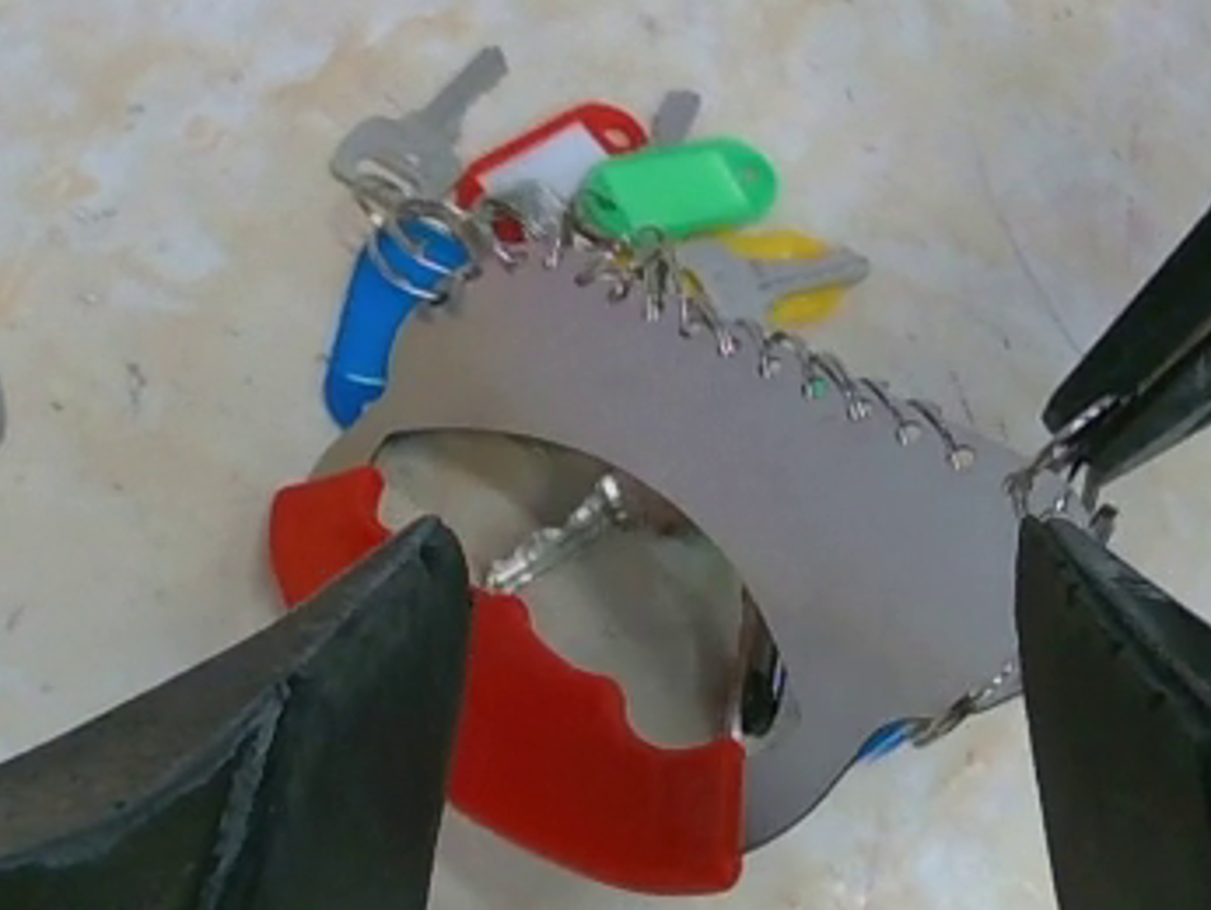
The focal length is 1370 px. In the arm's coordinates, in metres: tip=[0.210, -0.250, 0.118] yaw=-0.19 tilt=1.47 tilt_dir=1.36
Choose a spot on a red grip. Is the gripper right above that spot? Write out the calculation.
Red grip: at (551, 761)
Spot straight below the gripper: (600, 825)
Offset right in the picture ≈ -0.014 m
Offset up in the picture ≈ -0.007 m (as if seen from straight overhead; perspective puts the point's pixel above the landing spot)
Picture right, in the arm's axes = (cos(yaw), sin(yaw)) = (cos(-0.19), sin(-0.19)) = (0.982, -0.189)
Picture up, in the arm's axes = (-sin(yaw), cos(yaw)) = (0.189, 0.982)
Move = offset right * picture right + offset up * picture up = -0.014 * (0.982, -0.189) + (-0.007) * (0.189, 0.982) = (-0.015, -0.004) m
Target = tip + move = (0.210, -0.250) + (-0.015, -0.004) = (0.195, -0.254) m
Length of the move = sqrt((-0.015)^2 + (-0.004)^2) = 0.016 m
Lined up (within 0.02 m)? 0.016 < 0.02, so yes
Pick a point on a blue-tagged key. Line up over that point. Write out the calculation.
Blue-tagged key: at (372, 316)
Spot straight below the gripper: (600, 825)
Offset right in the picture ≈ -0.052 m
Offset up in the picture ≈ 0.089 m
Picture right, in the arm's axes = (cos(yaw), sin(yaw)) = (cos(-0.19), sin(-0.19)) = (0.982, -0.189)
Picture up, in the arm's axes = (-sin(yaw), cos(yaw)) = (0.189, 0.982)
Move = offset right * picture right + offset up * picture up = -0.052 * (0.982, -0.189) + 0.089 * (0.189, 0.982) = (-0.034, 0.097) m
Target = tip + move = (0.210, -0.250) + (-0.034, 0.097) = (0.176, -0.153) m
Length of the move = sqrt((-0.034)^2 + 0.097^2) = 0.103 m
Lined up before moving (within 0.02 m)? 0.103 >= 0.02, so no
